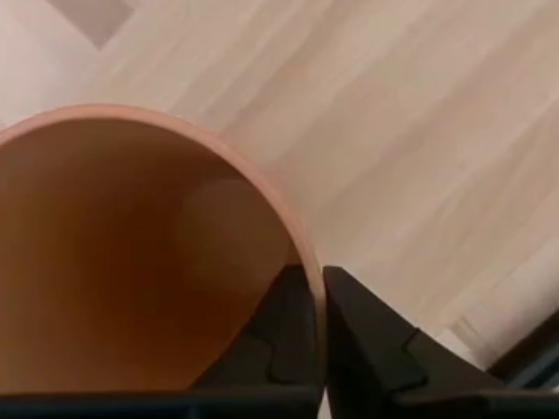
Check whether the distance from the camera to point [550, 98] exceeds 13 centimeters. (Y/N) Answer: Y
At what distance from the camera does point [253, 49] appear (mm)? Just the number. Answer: 213
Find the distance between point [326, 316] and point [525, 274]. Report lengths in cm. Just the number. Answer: 22.6
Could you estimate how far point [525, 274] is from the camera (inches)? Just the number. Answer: 10.8
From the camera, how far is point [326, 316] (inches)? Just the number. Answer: 3.4
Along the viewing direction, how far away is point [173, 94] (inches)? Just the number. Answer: 8.5
